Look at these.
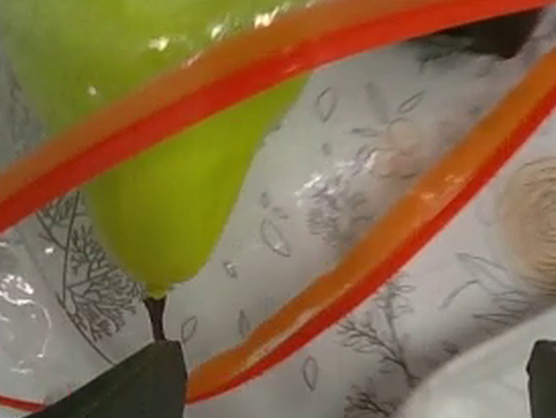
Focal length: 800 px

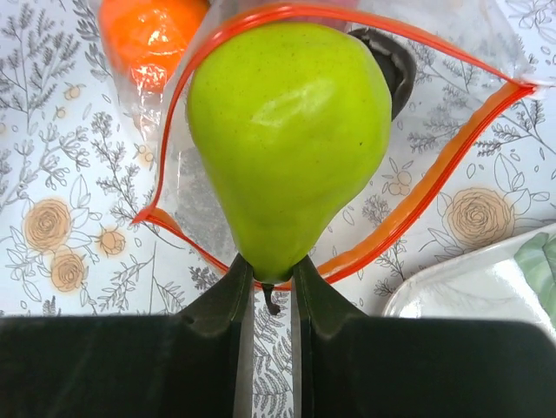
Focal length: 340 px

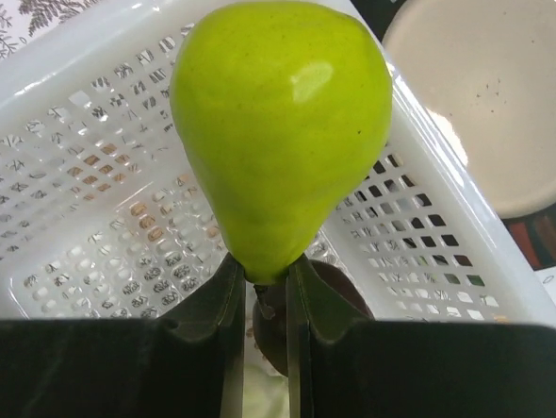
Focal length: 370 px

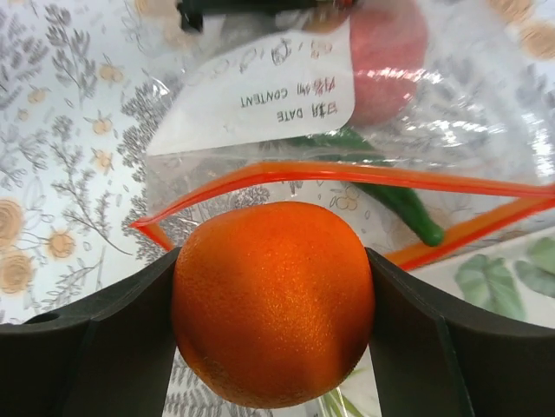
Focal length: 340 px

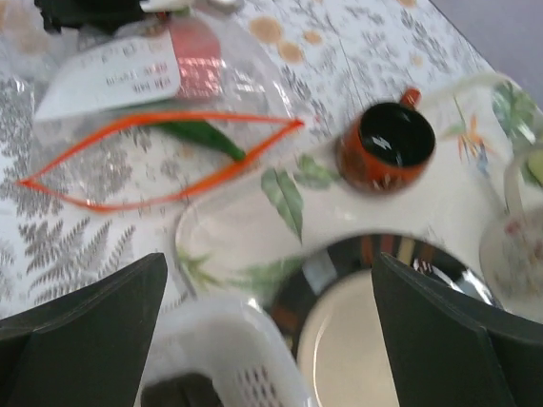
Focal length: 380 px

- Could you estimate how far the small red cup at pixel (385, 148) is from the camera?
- 367 mm
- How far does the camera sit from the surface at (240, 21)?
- 429 mm
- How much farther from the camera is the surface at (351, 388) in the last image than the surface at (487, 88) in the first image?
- 64 mm
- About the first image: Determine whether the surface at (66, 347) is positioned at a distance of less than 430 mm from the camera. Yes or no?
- yes
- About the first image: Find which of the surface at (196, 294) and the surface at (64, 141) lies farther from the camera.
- the surface at (196, 294)
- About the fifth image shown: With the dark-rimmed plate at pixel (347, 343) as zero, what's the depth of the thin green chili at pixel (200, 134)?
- 46 mm
